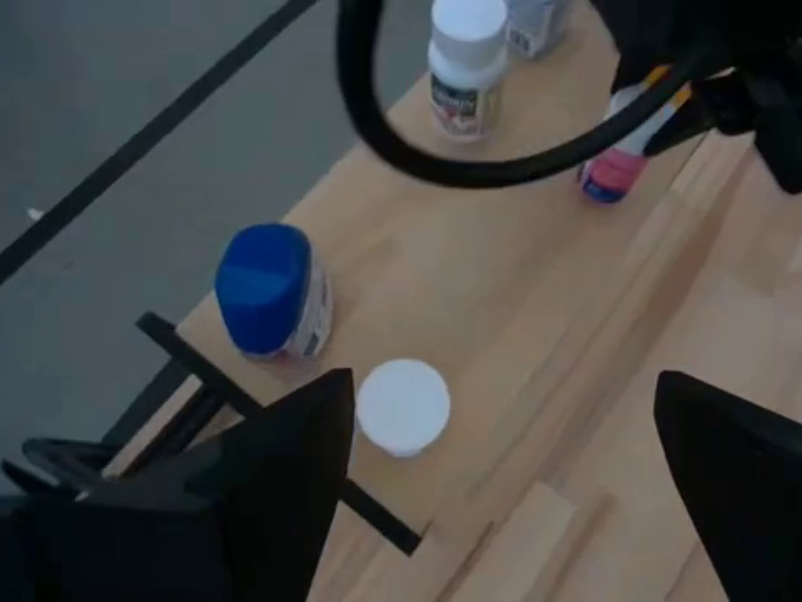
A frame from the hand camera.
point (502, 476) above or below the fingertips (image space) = below
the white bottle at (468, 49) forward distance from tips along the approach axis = 9.7 in
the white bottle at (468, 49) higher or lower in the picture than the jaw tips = higher
